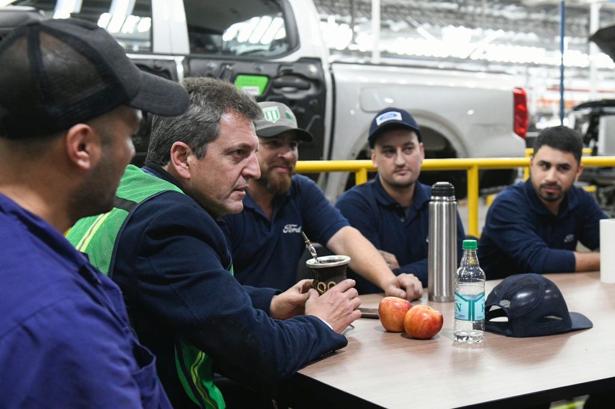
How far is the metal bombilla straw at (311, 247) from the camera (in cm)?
201.8
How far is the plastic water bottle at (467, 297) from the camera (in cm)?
189.5
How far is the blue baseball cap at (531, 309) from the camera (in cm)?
195.4
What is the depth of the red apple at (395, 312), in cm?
199.1
